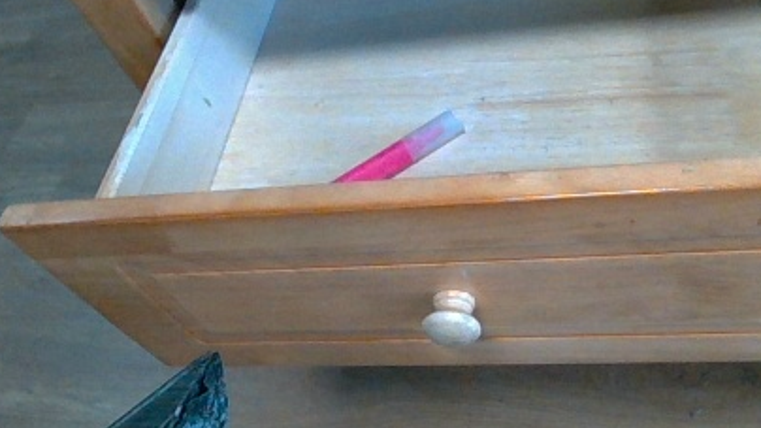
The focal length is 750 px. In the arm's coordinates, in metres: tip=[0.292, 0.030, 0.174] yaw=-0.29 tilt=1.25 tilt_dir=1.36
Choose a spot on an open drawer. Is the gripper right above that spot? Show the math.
Open drawer: pixel (494, 263)
Spot straight below the gripper: below the picture
Error right in the picture ≈ -0.029 m
Error up in the picture ≈ 0.132 m
Picture right, in the arm's axes = (cos(yaw), sin(yaw)) = (cos(-0.29), sin(-0.29)) = (0.958, -0.286)
Picture up, in the arm's axes = (-sin(yaw), cos(yaw)) = (0.286, 0.958)
Move = error right × picture right + error up × picture up = -0.029 × (0.958, -0.286) + 0.132 × (0.286, 0.958) = (0.010, 0.135) m
New position = tip + move = (0.292, 0.030) + (0.010, 0.135) = (0.302, 0.165) m
Length of the move = √(0.010² + 0.135²) = 0.135 m
Lined up (within 0.02 m)? 0.135 ≥ 0.02, so no
